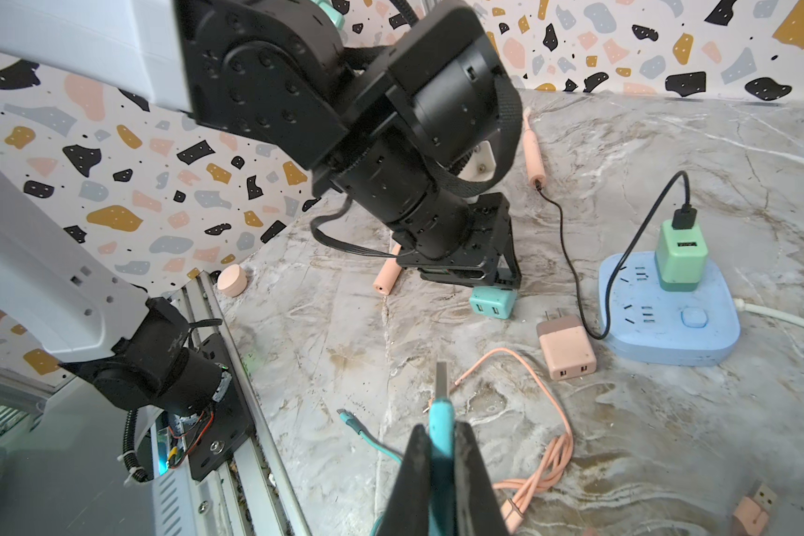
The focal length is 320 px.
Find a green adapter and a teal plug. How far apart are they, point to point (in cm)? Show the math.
Green adapter: pixel (682, 250), depth ≈ 24.6 cm
Teal plug: pixel (491, 301), depth ≈ 31.2 cm
Difference in the image plane ≈ 14.5 cm
Depth difference = 31.2 − 24.6 = 6.6 cm
Straight-line distance = √(difference in the image plane² + depth difference²) = √(14.5² + 6.6²) = 15.9 cm
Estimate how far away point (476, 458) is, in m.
0.08
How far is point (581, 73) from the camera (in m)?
0.61
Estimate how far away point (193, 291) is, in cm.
59.7
